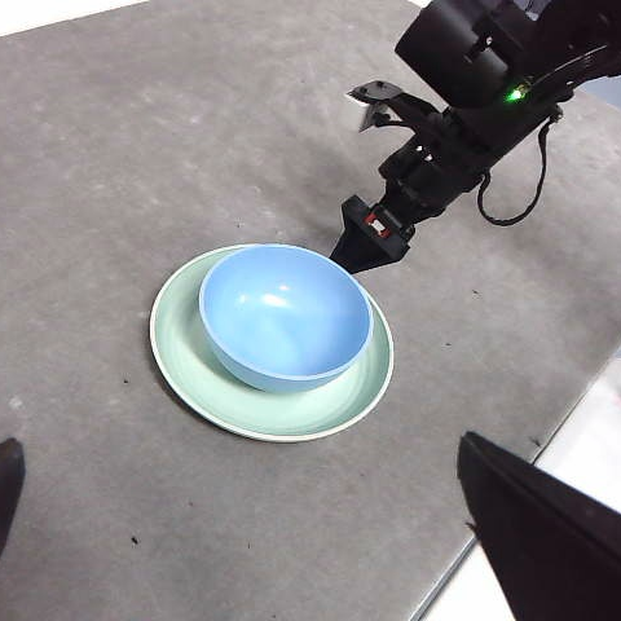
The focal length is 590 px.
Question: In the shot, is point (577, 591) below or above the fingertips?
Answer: below

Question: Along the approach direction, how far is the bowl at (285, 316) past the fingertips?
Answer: ~37.1cm

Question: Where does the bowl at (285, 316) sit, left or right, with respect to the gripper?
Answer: right

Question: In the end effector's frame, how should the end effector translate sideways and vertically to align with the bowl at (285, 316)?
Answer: right by 3.5cm, down by 11.2cm

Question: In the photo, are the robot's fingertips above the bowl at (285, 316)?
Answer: no

